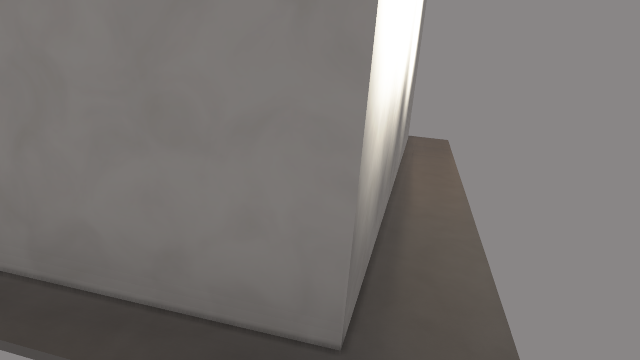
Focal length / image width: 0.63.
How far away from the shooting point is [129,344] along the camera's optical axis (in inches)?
67.42

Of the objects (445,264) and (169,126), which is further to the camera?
(445,264)

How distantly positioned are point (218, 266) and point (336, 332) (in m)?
0.59

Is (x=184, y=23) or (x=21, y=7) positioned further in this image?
(x=21, y=7)

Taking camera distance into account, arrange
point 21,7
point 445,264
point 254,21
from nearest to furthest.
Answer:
point 254,21
point 21,7
point 445,264

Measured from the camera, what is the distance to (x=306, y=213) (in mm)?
1665

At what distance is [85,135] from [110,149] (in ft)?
0.45

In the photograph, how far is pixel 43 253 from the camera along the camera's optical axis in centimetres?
207.8

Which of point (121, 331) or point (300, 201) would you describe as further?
point (121, 331)

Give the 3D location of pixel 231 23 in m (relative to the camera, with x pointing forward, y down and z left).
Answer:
(1.555, -0.594, 0.336)

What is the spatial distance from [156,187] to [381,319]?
1.24 meters

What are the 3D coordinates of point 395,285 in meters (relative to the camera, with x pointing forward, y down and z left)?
(2.368, 0.610, -0.437)

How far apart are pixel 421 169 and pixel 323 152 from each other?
402.0cm

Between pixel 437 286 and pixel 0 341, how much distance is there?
212.3 centimetres

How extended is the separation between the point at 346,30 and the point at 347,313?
1193 millimetres

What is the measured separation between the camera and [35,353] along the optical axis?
5.394ft

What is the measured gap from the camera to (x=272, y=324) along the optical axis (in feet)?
6.02

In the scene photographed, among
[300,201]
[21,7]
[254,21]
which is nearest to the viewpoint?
[254,21]

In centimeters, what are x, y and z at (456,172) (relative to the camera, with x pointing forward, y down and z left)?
(537.5, -9.8, -179.1)

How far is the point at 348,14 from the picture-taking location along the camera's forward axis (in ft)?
4.74

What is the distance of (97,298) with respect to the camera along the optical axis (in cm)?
201.2

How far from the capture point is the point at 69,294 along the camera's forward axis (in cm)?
202.6

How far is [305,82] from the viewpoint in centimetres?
153.9
